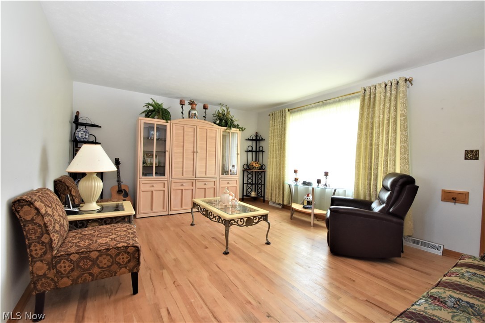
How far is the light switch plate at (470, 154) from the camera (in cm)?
233.2
